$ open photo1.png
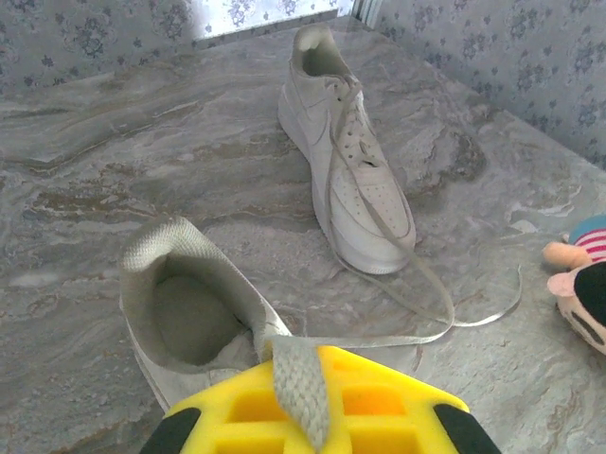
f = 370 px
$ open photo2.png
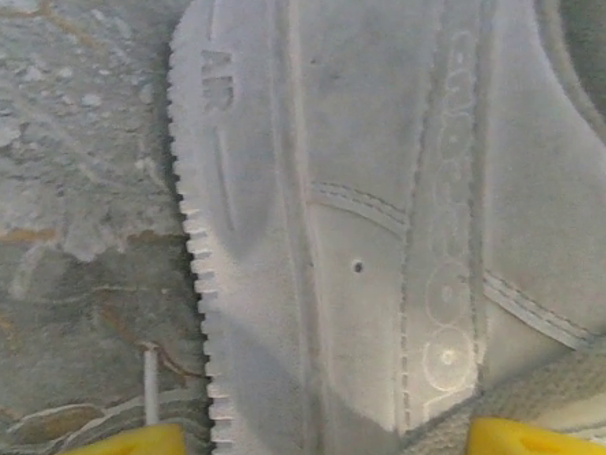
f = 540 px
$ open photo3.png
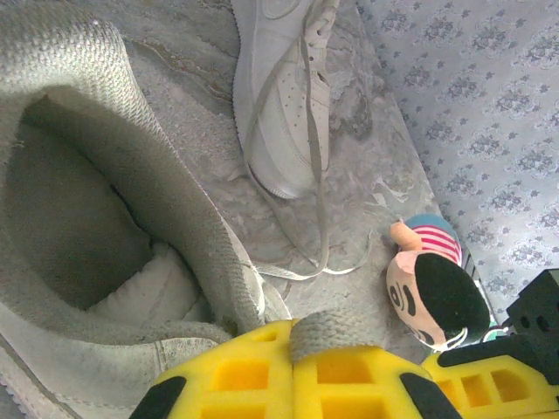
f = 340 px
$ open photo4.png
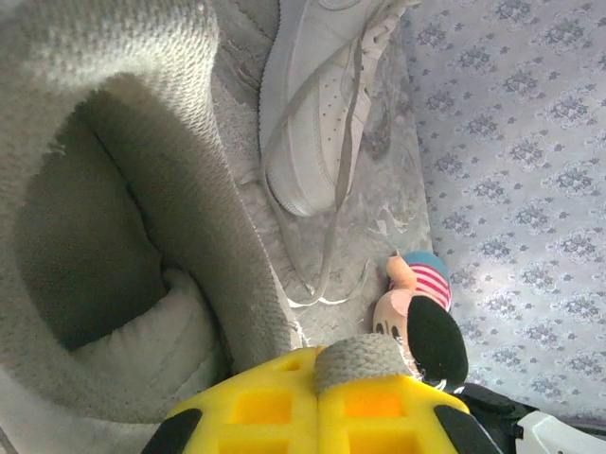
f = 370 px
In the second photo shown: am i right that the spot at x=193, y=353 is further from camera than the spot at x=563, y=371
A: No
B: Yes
B

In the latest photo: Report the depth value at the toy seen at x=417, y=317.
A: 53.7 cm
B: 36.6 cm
B

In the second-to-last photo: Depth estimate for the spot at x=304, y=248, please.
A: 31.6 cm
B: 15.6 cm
A

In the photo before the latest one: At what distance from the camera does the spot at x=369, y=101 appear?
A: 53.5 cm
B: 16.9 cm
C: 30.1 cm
A

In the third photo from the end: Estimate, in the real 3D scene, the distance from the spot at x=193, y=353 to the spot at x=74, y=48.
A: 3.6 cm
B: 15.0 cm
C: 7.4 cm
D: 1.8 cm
C

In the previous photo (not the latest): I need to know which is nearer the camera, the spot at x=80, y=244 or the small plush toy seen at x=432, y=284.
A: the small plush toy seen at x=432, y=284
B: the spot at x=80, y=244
B

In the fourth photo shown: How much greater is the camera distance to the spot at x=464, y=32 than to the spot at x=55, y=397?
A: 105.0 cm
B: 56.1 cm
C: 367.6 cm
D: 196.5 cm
B

